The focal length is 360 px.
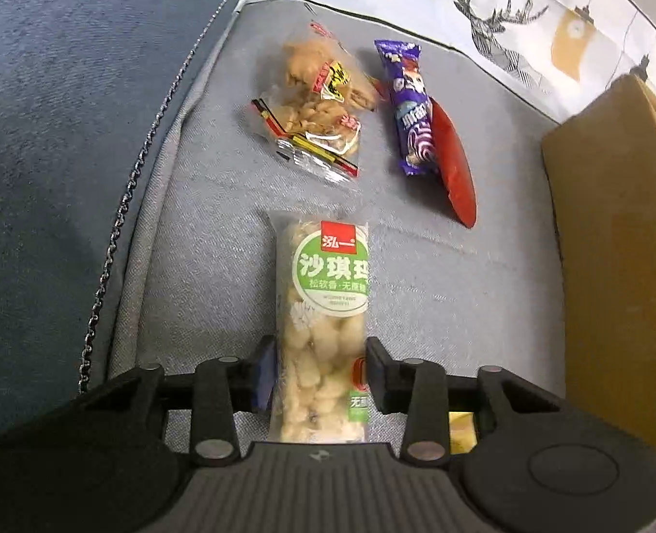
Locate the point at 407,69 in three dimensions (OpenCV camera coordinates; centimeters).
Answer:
(5.7, -14.0, 22.6)

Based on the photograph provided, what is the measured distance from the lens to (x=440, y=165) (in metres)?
0.206

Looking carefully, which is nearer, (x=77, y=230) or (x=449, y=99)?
(x=77, y=230)

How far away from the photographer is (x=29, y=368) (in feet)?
0.246

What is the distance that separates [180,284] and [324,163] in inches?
4.09

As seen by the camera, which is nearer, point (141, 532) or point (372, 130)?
point (141, 532)

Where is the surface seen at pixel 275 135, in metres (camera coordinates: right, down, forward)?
(-0.028, -0.071, 0.186)

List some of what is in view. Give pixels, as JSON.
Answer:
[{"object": "clear green-label snack pack", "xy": [326, 322]}]

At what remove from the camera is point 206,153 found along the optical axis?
197 mm

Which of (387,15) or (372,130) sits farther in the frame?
(387,15)

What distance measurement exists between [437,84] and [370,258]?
17.6 centimetres

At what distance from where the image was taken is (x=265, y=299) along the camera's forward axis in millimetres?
181

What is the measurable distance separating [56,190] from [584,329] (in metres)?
0.316

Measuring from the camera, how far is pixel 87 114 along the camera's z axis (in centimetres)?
8.4

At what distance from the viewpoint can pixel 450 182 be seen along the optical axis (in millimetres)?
198

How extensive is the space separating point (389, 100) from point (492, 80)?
0.143 metres

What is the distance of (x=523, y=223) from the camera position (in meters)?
0.256

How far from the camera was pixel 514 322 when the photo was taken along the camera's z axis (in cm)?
22.3
